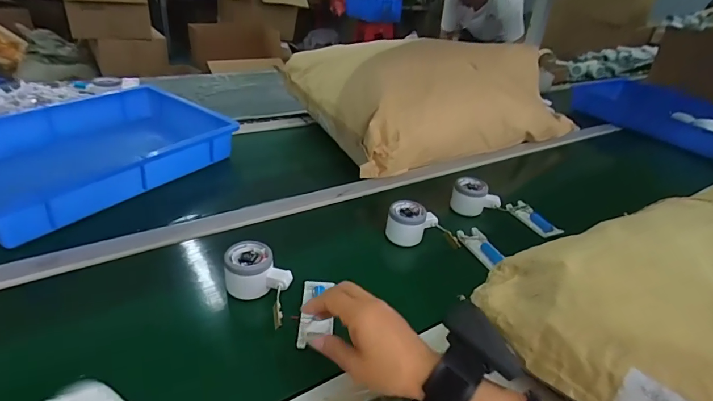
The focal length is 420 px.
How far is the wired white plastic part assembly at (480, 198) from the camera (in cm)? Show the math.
Opposite edges: (450, 199), (564, 231)
Actual span ≈ 21.1 cm
Span in pixels = sqrt((564 - 450)^2 + (231 - 199)^2) = 118 px
Distance from the camera = focal length * actual span / span in pixels = 420 * 21.1 / 118 = 75.1 cm
